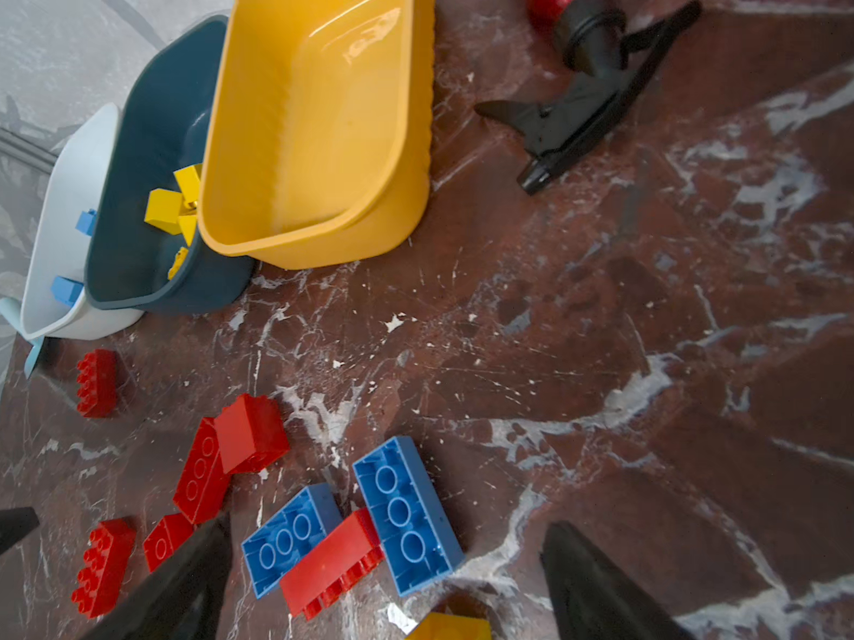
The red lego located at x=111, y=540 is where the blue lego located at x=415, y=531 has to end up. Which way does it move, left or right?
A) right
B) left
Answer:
B
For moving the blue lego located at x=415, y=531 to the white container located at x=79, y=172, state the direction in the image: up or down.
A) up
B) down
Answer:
A
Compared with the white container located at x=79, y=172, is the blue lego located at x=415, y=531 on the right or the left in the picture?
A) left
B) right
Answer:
B
